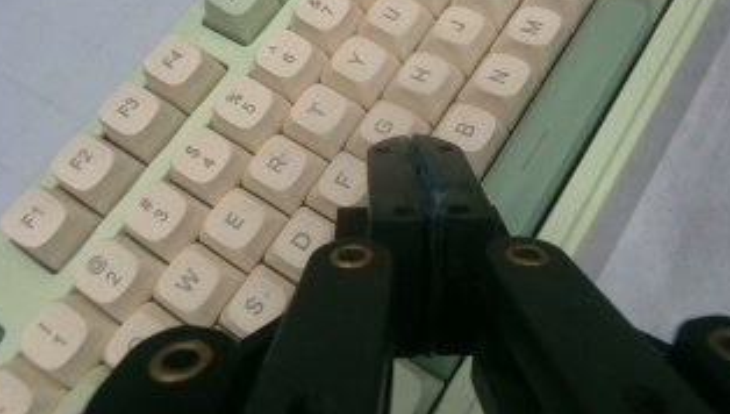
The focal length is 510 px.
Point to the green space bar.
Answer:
(559, 126)

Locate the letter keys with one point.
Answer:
[275,170]

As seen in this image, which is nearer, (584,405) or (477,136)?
(584,405)

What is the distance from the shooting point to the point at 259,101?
14.8 cm

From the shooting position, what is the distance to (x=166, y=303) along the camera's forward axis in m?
0.127

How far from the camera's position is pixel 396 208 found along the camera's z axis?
0.090 metres

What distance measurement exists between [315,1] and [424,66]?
0.137ft

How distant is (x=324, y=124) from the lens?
143mm

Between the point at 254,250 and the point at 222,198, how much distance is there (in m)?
0.018

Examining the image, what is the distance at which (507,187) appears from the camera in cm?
13.0

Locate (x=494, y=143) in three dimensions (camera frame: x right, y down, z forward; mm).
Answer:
(34, -17, 133)

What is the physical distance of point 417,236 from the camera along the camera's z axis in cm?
8.6

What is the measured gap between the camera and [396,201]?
93 millimetres

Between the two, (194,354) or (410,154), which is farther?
(410,154)

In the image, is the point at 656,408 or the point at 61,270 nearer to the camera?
the point at 656,408

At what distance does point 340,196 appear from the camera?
13.7 centimetres

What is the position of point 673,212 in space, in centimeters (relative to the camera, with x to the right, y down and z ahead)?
(12.6, 0.2, 20.1)

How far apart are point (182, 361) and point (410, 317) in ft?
0.133
